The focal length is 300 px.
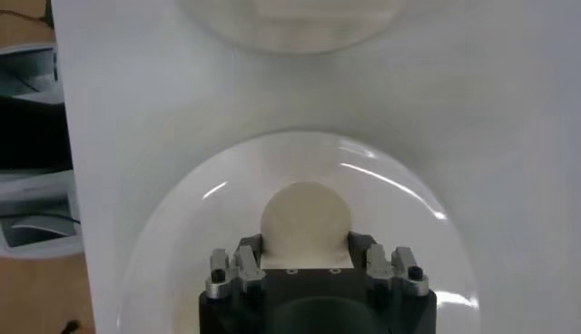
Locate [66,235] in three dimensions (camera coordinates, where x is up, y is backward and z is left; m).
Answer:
(-0.159, -0.750, 0.573)

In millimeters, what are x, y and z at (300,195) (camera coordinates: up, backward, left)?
(-17, -227, -5)

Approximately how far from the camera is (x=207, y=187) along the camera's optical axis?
0.868ft

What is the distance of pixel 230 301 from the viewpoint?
0.142 meters

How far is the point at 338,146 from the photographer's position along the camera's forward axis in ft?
0.899

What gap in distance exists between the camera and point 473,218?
11.80 inches

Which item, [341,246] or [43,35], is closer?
[341,246]

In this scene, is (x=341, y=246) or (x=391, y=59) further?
(x=391, y=59)

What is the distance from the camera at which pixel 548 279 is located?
300 millimetres

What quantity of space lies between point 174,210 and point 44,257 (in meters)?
0.779

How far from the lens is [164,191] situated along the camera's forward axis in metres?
0.283

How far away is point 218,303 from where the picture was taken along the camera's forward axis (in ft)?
0.461

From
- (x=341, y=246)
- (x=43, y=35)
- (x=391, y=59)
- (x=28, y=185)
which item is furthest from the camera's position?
(x=43, y=35)

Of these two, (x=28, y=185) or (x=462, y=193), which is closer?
(x=462, y=193)

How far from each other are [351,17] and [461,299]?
11.58 inches

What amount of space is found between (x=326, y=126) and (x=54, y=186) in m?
0.781

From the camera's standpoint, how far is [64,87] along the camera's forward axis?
286mm

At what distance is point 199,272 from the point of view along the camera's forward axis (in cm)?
26.9

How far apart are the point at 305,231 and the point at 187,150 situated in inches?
5.75

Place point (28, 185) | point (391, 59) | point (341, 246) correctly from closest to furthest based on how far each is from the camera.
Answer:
point (341, 246), point (391, 59), point (28, 185)

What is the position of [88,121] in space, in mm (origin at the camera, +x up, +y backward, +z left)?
(49, -285, 196)

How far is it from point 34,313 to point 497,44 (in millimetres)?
1337

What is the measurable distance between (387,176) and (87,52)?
1.030 feet
